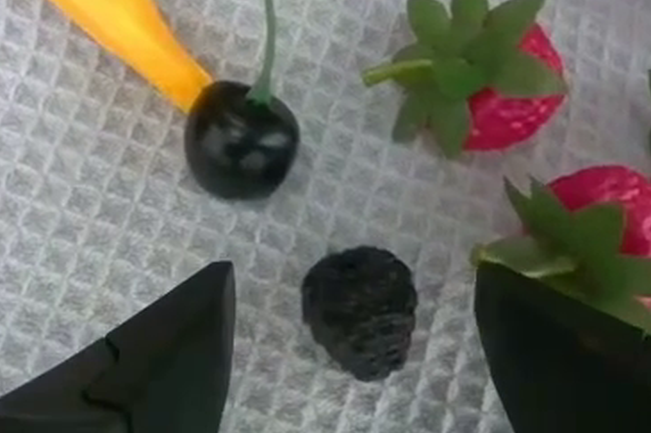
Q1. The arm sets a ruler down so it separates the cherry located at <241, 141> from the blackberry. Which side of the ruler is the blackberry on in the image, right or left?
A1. right

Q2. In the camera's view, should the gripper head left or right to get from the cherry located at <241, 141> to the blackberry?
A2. right

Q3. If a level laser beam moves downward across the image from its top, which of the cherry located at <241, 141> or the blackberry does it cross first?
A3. the cherry

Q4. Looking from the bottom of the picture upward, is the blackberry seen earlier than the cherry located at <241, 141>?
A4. yes

